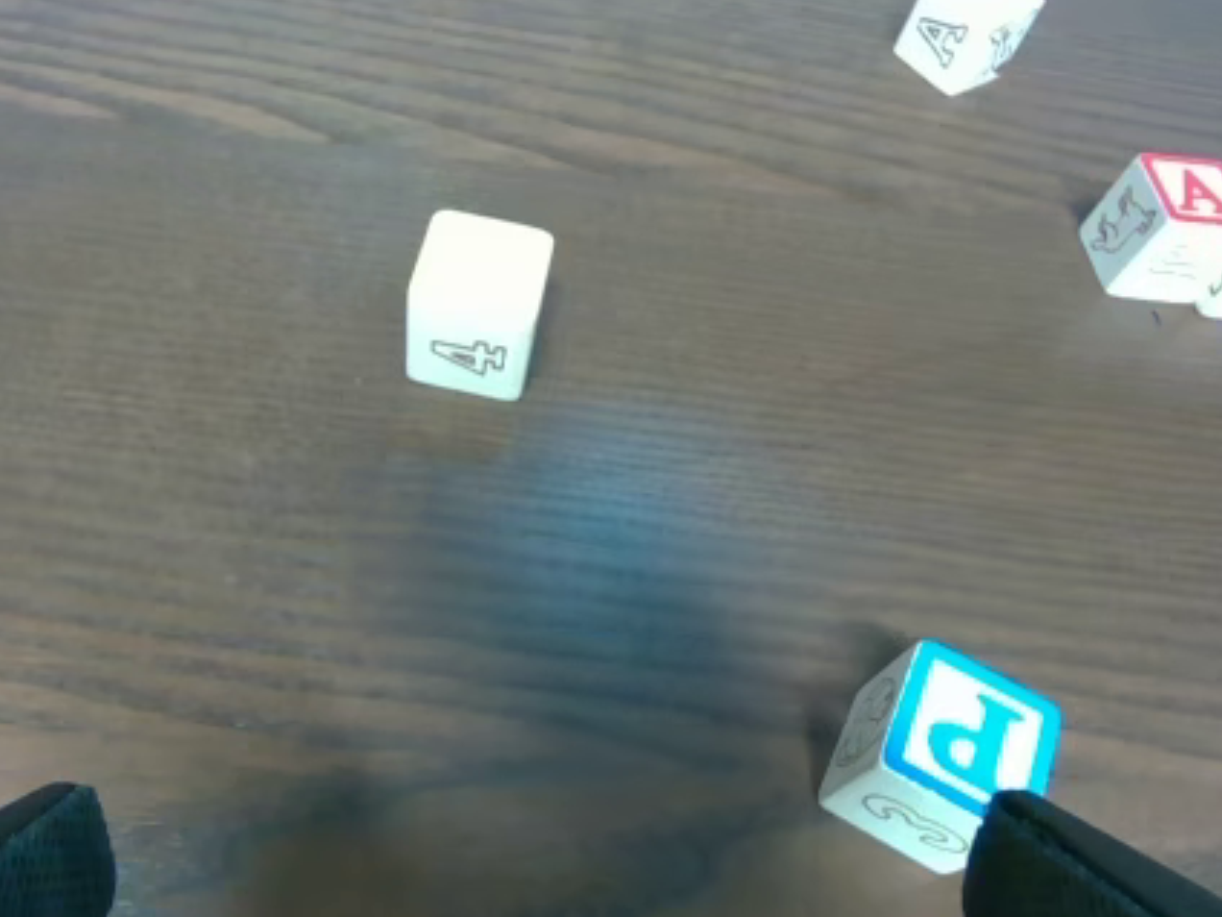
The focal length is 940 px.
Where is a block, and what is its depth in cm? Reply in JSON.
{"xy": [949, 733], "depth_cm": 17.1}
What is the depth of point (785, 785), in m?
0.194
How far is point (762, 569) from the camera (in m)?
0.219
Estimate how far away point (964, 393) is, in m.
0.257
